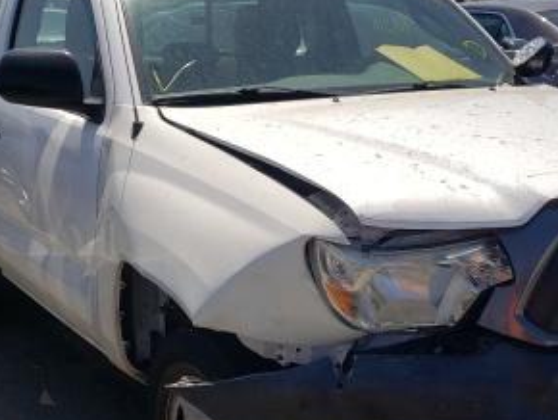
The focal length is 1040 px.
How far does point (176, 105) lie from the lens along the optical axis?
137 inches

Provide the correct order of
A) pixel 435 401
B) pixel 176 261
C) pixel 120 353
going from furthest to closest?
pixel 120 353 > pixel 176 261 > pixel 435 401

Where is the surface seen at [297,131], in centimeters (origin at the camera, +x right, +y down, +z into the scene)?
(6, -23, 308)

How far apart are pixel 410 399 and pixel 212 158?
962 mm

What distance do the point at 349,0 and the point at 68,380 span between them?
2190 mm

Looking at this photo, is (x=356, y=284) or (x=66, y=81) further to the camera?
(x=66, y=81)

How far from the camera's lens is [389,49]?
4068 millimetres

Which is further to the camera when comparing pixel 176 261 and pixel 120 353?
pixel 120 353

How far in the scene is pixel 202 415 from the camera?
2912mm

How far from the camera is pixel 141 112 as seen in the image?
134 inches

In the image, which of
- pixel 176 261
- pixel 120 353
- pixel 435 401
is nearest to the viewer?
pixel 435 401

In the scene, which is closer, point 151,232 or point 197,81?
point 151,232

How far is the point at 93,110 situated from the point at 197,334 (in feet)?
3.50

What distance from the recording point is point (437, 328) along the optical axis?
97.8 inches

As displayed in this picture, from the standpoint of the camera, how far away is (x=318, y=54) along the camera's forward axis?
12.8 ft

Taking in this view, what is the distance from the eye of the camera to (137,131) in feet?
11.0

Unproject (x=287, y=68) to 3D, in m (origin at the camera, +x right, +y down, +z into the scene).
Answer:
(0.03, -0.51, 3.78)

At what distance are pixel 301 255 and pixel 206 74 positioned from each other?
127cm

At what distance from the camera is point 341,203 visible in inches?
100

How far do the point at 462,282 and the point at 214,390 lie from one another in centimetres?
72

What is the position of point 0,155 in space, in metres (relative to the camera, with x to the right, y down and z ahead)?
(-1.16, -0.23, 4.47)

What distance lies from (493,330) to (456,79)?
1.77 m

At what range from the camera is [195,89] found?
141 inches
